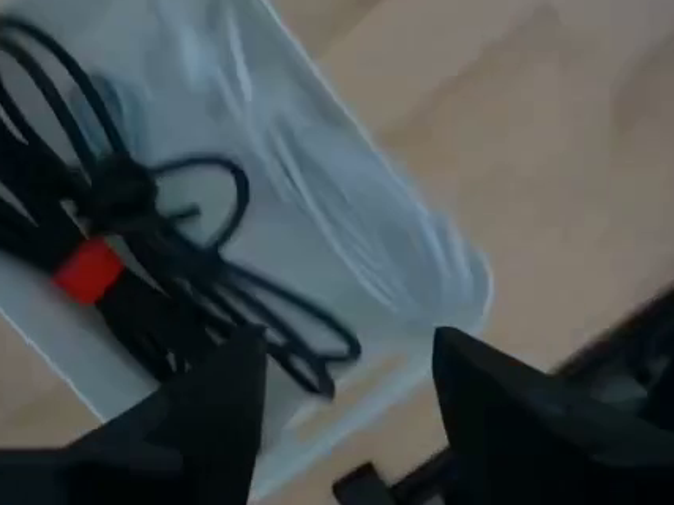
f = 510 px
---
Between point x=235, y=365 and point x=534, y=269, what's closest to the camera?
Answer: point x=235, y=365
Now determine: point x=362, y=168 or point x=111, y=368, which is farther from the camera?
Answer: point x=362, y=168
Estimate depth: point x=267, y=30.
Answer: 9.1 inches
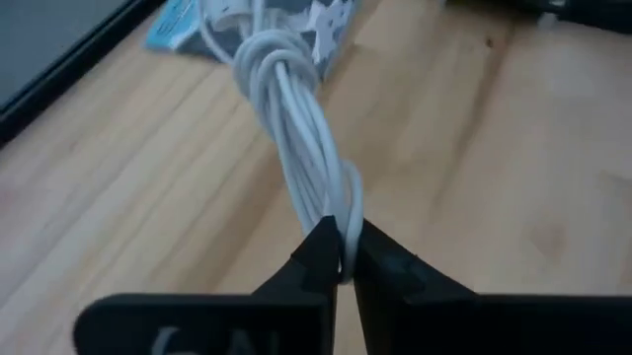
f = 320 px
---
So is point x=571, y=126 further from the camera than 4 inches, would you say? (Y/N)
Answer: Y
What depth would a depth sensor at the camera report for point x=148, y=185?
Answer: 10.8 inches
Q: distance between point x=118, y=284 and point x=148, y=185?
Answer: 3.2 inches
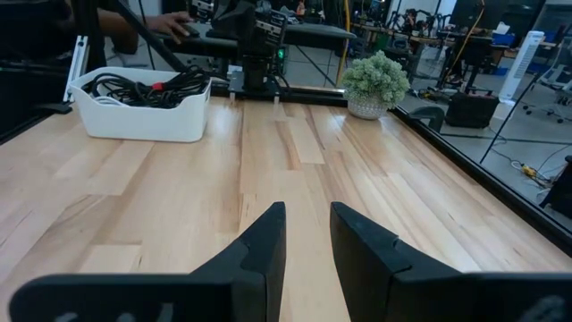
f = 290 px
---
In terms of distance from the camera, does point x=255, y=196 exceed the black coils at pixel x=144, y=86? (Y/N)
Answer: N
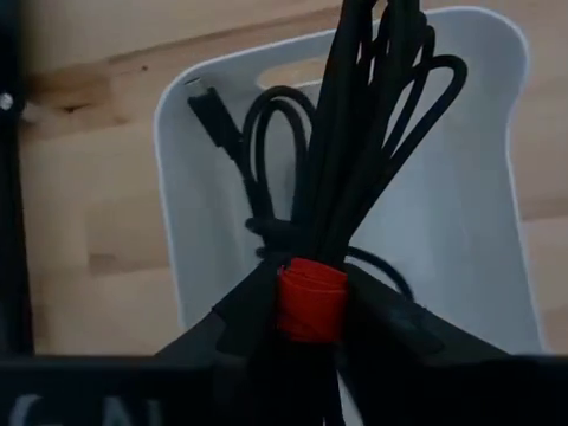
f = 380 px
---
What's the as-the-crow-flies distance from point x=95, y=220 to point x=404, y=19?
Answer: 8.4 inches
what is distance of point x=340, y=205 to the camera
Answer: 3.8 inches
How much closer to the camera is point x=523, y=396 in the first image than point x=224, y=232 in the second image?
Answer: 7.0 inches
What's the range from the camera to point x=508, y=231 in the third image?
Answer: 15.7 inches
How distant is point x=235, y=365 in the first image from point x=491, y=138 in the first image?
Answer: 8.0 inches
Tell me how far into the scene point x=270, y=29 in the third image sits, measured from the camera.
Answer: 20.5 inches
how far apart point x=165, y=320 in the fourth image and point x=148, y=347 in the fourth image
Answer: 0.8 inches
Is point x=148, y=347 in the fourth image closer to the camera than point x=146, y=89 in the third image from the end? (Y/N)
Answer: Y
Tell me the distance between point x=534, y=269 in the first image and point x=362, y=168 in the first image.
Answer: 4.0 inches
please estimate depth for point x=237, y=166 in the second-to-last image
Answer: 17.5 inches
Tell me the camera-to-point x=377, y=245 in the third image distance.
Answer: 2.8 inches
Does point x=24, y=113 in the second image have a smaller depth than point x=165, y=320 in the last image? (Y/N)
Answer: N
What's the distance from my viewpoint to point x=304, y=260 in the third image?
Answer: 12.0 inches
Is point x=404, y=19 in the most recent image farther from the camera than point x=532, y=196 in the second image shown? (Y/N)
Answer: N
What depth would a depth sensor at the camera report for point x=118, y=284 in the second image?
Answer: 9.3 inches
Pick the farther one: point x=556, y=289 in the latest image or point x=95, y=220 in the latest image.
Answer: point x=95, y=220 in the latest image
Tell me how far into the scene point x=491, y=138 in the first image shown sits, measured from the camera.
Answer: 9.8 inches
